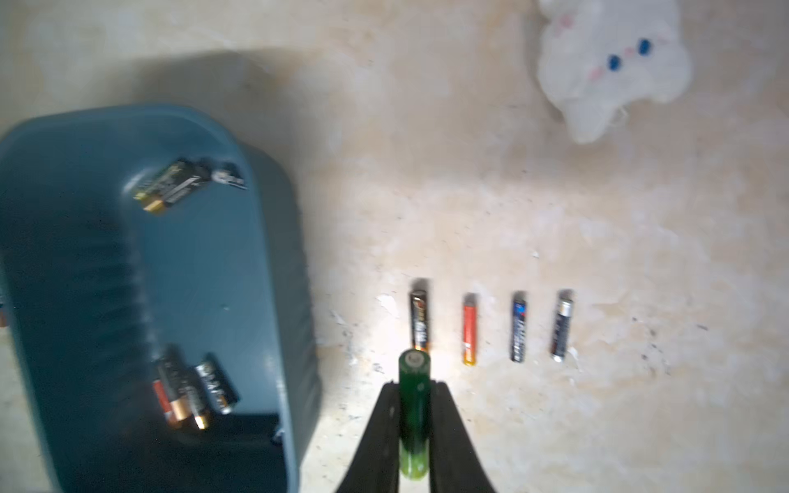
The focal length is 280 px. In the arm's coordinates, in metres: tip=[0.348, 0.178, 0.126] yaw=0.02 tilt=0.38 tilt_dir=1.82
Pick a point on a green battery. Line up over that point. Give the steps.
Green battery: pixel (414, 370)
Spot straight below the gripper: (415, 402)
Gap right in the image ≈ 0.000 m
Gap up in the image ≈ 0.018 m
Image right, in the arm's axes = (cos(yaw), sin(yaw)) = (cos(0.02), sin(0.02)) = (1.000, 0.020)
Image up, in the arm's axes = (-sin(yaw), cos(yaw)) = (-0.020, 1.000)
Move = gap right · image right + gap up · image up = 0.000 · (1.000, 0.020) + 0.018 · (-0.020, 1.000) = (0.000, 0.018) m
Target = tip + move = (0.348, 0.178) + (0.000, 0.018) = (0.348, 0.196) m
Distance to move = √(0.000² + 0.018²) = 0.018 m
Lined up before the move (within 0.02 m)? 0.018 < 0.02, so yes
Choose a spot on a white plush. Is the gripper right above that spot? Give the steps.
White plush: pixel (611, 64)
Spot straight below the gripper: (415, 402)
Gap right in the image ≈ 0.099 m
Gap up in the image ≈ 0.133 m
Image right, in the arm's axes = (cos(yaw), sin(yaw)) = (cos(0.02), sin(0.02)) = (1.000, 0.020)
Image up, in the arm's axes = (-sin(yaw), cos(yaw)) = (-0.020, 1.000)
Move = gap right · image right + gap up · image up = 0.099 · (1.000, 0.020) + 0.133 · (-0.020, 1.000) = (0.096, 0.135) m
Target = tip + move = (0.348, 0.178) + (0.096, 0.135) = (0.444, 0.313) m
Distance to move = √(0.096² + 0.135²) = 0.166 m
Lined up (within 0.02 m)? 0.166 ≥ 0.02, so no
